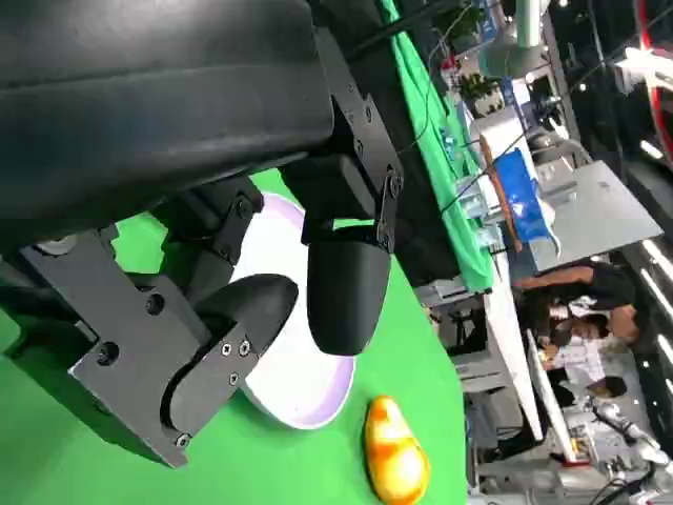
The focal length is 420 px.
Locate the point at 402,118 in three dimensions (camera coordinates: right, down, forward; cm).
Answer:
(12.8, -29.0, 88.2)

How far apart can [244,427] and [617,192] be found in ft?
4.980

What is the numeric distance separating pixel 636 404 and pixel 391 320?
4.085 metres

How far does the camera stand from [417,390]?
1.924 feet

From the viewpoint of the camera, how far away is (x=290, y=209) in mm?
382

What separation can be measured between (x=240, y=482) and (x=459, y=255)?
0.863 metres

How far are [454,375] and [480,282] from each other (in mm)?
362

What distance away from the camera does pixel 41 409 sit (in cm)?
17.9

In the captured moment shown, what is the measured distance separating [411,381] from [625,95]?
254.15 inches

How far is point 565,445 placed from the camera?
228.7 centimetres

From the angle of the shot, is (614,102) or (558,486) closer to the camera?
(558,486)

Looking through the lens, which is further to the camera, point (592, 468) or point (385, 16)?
point (592, 468)

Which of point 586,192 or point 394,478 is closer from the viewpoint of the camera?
point 394,478

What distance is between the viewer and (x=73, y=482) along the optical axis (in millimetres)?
181

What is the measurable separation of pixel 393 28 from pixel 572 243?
890mm

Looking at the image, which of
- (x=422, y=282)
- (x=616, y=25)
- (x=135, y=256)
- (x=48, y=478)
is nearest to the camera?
(x=48, y=478)

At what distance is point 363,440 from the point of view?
412 mm

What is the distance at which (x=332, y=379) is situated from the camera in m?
0.390

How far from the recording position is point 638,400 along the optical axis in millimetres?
3566

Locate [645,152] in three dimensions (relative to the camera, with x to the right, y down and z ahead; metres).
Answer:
(3.997, -1.353, 5.400)

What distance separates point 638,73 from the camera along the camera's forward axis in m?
5.269

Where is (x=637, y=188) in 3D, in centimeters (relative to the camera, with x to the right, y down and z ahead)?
(367.8, -81.6, 509.7)

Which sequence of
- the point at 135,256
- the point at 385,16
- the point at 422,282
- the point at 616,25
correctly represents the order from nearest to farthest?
the point at 135,256 < the point at 385,16 < the point at 422,282 < the point at 616,25
